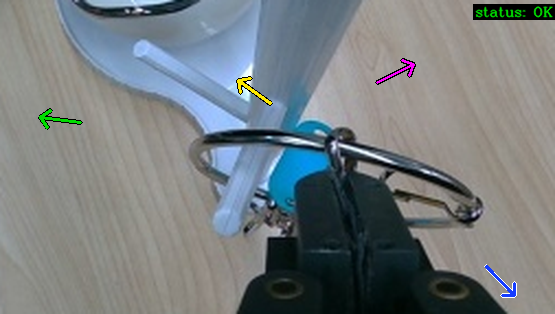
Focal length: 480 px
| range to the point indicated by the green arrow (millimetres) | 324 |
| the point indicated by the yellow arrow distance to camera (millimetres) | 335 |
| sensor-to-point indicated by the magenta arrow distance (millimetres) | 361 |
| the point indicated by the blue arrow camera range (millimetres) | 335 |
